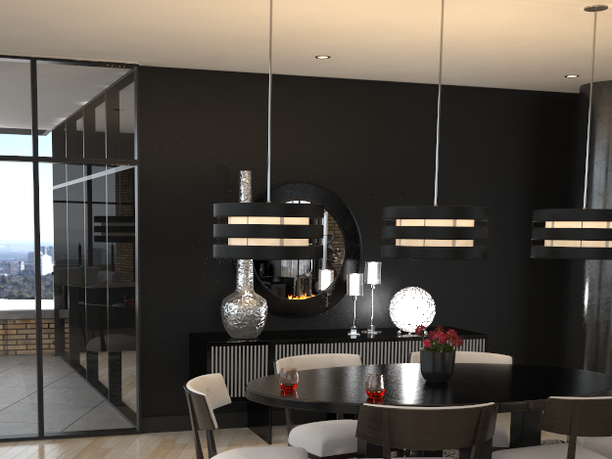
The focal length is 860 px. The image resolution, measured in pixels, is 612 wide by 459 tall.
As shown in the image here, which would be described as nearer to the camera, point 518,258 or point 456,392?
point 456,392

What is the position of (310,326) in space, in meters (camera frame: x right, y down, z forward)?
(0.04, 0.77, 6.89)

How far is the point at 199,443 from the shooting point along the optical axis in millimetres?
3984

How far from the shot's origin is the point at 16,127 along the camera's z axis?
611 cm

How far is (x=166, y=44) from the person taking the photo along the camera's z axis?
226 inches

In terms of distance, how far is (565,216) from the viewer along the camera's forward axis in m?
4.64

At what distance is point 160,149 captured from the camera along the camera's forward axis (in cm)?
647

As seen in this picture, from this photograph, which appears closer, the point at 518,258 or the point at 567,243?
the point at 567,243

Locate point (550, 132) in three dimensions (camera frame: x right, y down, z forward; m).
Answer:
(2.06, -0.80, 7.63)

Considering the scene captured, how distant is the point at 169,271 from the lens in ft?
21.3

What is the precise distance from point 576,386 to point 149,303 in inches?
127

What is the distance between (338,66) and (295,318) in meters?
1.93

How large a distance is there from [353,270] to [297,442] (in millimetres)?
2401

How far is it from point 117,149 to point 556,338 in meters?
4.11

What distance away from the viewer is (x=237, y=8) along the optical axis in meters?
4.82

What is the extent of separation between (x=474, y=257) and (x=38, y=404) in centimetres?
347

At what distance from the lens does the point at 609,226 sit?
4.68m

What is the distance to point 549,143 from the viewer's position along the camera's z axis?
763 cm

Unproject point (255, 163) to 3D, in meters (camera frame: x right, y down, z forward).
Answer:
(-0.39, -0.50, 6.73)

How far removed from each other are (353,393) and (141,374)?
107 inches

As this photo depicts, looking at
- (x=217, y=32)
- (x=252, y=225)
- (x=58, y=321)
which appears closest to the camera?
(x=252, y=225)

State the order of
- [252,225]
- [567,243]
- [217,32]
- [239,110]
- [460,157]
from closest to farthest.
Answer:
1. [252,225]
2. [567,243]
3. [217,32]
4. [239,110]
5. [460,157]

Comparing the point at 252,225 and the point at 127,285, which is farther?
the point at 127,285
